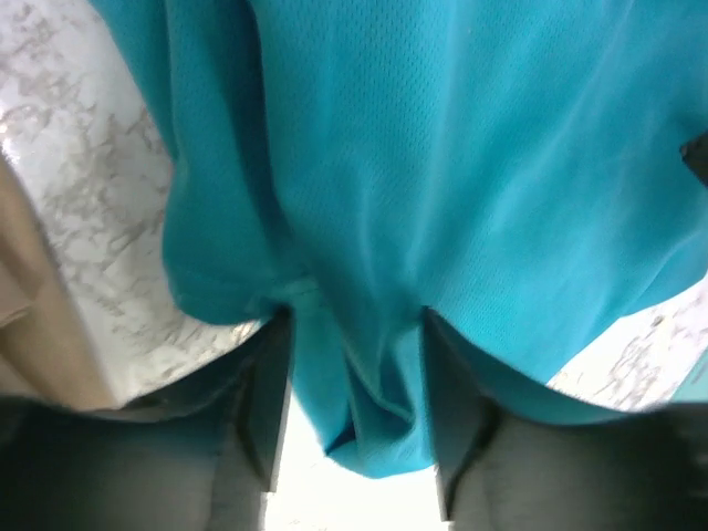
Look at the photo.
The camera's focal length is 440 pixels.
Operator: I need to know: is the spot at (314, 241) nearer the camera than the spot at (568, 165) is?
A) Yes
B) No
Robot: A) Yes
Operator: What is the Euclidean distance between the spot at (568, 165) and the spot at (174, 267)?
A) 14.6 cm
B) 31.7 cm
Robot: A) 14.6 cm
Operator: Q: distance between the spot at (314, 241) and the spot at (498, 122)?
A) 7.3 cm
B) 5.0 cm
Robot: A) 7.3 cm
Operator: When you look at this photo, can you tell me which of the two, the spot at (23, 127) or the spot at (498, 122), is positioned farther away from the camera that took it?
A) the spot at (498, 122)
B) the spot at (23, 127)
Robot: A) the spot at (498, 122)
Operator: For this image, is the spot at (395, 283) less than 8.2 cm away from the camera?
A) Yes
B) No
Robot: B) No
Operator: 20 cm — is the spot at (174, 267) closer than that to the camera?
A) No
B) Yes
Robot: B) Yes
